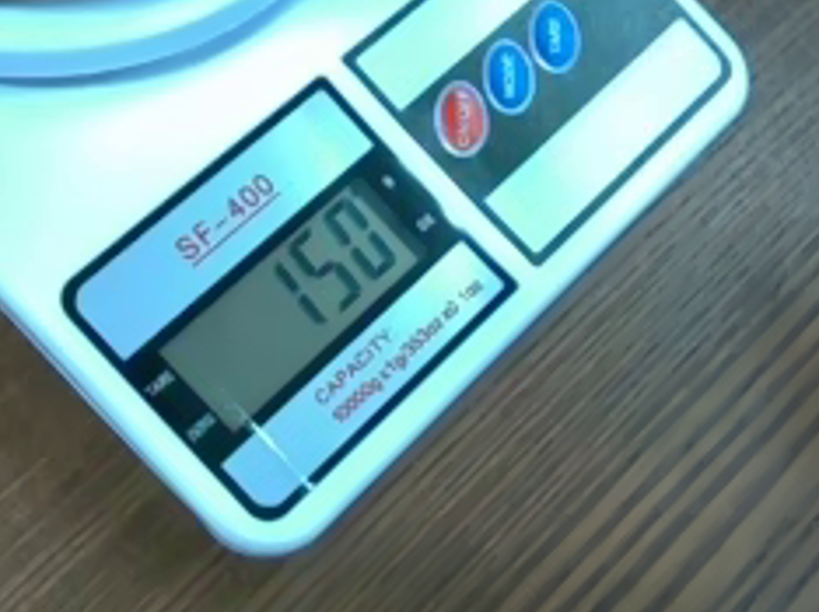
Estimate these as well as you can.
Would you mind estimating how wide the display is? Tell me briefly. About 0.020 m across.
How long do you think the display is? Tell me briefly. Maybe 0.049 m.
Depth estimate for the display, please. Answer in a sentence. It's about 0.208 m away.
